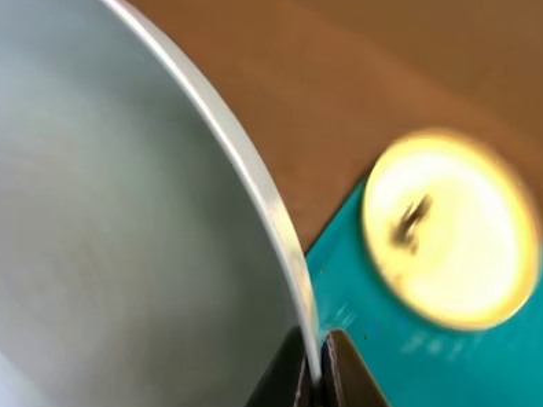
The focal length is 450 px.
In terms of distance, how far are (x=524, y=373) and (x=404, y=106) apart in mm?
296

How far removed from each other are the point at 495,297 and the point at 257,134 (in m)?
0.267

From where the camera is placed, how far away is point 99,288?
0.429 feet

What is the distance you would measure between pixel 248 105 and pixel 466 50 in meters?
0.274

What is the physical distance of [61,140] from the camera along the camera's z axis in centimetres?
11.4

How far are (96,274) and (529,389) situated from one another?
15.64 inches

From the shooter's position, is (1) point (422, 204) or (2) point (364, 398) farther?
(1) point (422, 204)

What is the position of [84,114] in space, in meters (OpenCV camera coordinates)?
(-0.044, -0.021, 0.109)

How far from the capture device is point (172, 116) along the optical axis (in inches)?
3.91

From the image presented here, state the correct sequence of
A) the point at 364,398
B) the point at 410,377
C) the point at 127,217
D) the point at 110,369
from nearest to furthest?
1. the point at 364,398
2. the point at 127,217
3. the point at 110,369
4. the point at 410,377

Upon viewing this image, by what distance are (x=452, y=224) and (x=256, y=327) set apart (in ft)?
1.184

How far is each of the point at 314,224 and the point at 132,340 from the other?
27.1 centimetres

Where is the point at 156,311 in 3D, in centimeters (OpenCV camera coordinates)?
(-3.1, 2.9, 12.6)

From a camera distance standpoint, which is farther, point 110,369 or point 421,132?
point 421,132

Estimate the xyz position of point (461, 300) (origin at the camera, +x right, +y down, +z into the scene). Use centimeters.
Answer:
(17.3, 8.8, 39.2)

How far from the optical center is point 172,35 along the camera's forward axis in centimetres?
44.0

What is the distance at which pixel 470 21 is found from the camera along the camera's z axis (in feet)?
1.541

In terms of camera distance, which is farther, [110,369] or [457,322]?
[457,322]

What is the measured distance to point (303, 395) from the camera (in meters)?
0.068

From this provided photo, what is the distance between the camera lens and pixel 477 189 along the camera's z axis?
0.442m

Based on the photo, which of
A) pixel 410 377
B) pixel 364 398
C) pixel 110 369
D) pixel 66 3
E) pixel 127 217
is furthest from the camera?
pixel 410 377

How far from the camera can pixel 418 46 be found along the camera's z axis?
1.701 feet

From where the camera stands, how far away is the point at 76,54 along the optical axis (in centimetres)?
10.1
